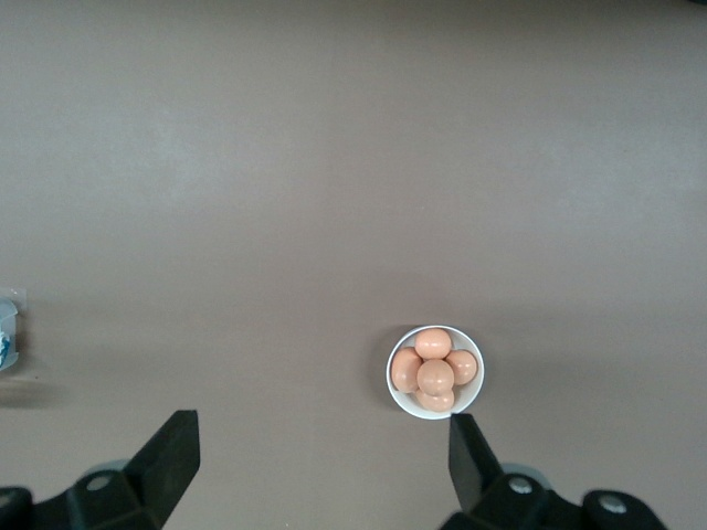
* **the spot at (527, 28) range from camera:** 0.514 metres
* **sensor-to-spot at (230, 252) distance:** 0.540 metres
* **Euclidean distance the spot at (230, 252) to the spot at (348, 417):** 0.267 metres
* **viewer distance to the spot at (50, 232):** 0.532 metres
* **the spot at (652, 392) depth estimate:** 0.574 metres
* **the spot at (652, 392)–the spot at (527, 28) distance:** 0.503 metres
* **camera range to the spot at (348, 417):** 0.570 metres
